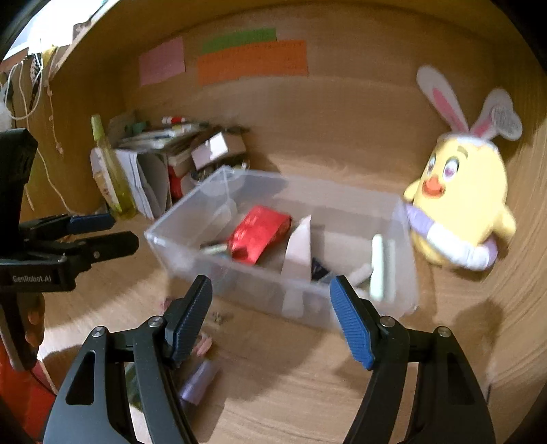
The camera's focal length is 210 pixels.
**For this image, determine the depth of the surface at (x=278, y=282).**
15.5 cm

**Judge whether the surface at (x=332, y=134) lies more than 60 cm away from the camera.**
No

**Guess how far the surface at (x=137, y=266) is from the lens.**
26.4 cm

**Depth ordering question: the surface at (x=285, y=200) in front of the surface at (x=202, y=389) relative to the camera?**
No

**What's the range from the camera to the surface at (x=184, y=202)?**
24.3 cm

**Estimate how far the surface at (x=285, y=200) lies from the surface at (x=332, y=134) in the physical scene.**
14.0 cm

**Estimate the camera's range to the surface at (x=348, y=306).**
8.6 cm

